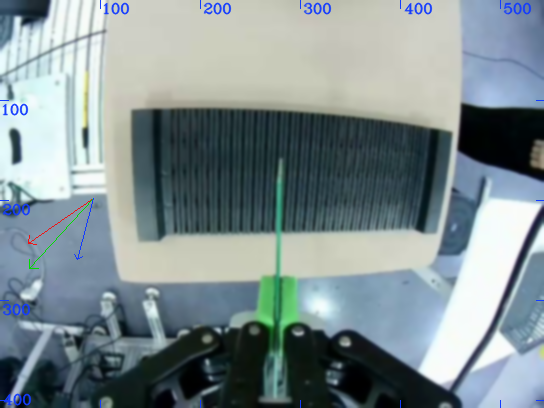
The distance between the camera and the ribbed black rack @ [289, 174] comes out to 429 millimeters.
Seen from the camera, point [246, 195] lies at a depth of 427 millimeters.
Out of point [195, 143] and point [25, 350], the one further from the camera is point [25, 350].
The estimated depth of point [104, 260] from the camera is 1331 millimeters.
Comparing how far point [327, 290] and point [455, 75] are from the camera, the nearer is point [455, 75].
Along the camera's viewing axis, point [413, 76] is 432 millimeters out.
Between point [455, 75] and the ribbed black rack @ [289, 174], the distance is 368 millimeters.
